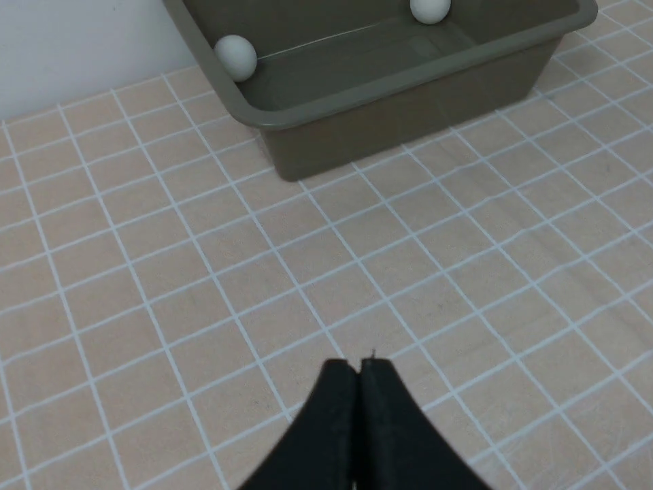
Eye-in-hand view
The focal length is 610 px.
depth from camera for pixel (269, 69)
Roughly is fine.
58 centimeters

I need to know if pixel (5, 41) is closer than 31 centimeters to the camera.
no

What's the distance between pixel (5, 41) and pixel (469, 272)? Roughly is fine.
41 centimeters

